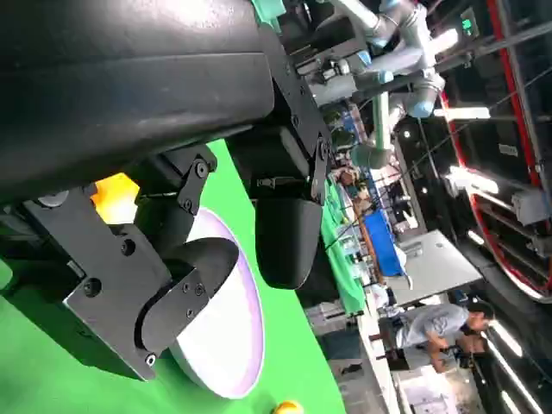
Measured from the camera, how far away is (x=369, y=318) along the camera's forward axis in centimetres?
148.2

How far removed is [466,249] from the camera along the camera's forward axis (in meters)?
5.856

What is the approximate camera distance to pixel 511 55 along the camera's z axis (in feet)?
12.712

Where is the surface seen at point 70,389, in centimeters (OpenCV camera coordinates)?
(-11.8, 10.2, 18.9)

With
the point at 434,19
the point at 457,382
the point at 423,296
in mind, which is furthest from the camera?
the point at 434,19

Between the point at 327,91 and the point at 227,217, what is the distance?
4.354 ft

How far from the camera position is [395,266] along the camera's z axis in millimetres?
1203

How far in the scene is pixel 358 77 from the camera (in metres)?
1.601

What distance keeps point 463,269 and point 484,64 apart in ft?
15.122

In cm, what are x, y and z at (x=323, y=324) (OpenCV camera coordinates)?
(15.1, 41.8, 121.4)

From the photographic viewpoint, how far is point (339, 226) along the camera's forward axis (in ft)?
3.972

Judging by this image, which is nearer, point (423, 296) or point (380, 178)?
point (423, 296)

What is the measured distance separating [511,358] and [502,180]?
2.503 meters

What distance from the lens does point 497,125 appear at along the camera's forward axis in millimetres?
4998

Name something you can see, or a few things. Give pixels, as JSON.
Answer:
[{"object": "person", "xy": [435, 328]}]

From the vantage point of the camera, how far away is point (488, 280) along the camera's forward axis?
16.796 feet

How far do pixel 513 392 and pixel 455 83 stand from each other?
15.641 ft

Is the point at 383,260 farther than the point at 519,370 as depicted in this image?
No
